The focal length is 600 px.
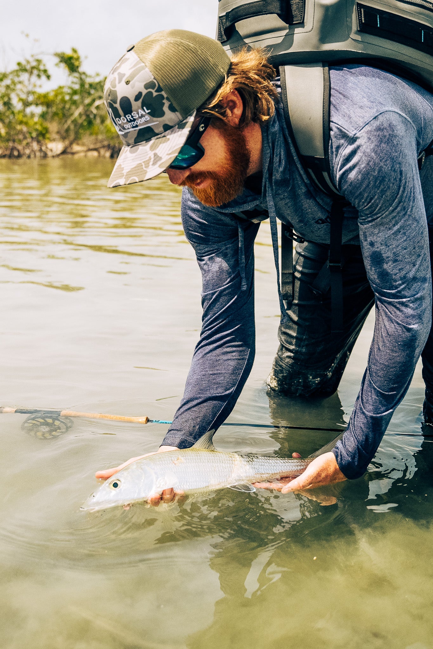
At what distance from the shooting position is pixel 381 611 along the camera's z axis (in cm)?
218

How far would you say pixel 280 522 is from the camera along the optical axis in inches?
107

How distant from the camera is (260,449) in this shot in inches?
135

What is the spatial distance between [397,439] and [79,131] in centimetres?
4640

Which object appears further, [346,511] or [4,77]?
[4,77]

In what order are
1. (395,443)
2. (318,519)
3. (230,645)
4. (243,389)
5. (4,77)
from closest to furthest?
(230,645), (318,519), (395,443), (243,389), (4,77)

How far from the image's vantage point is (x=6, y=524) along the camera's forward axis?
8.64ft

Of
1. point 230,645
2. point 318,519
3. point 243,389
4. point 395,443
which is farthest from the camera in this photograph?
point 243,389

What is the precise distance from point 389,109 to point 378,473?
6.20 feet

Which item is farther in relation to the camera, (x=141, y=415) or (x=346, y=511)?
(x=141, y=415)

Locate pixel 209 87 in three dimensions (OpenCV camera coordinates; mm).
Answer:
(-28, -934, 2369)

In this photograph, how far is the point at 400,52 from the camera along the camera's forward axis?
242cm

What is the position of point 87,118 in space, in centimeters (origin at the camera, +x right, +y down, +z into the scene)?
(-985, -1580, 4597)

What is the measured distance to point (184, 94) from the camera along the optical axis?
234 centimetres

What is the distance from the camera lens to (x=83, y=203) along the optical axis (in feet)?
45.5

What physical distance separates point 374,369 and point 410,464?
1152 millimetres

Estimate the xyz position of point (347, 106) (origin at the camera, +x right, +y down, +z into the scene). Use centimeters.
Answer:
(48, -80, 219)

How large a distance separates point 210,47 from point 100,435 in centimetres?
217

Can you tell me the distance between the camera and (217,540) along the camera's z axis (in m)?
2.58

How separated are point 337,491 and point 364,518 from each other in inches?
8.7

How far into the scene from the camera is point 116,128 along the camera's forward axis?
255 cm

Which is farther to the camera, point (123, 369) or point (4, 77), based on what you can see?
point (4, 77)

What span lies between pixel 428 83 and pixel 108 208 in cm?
1136
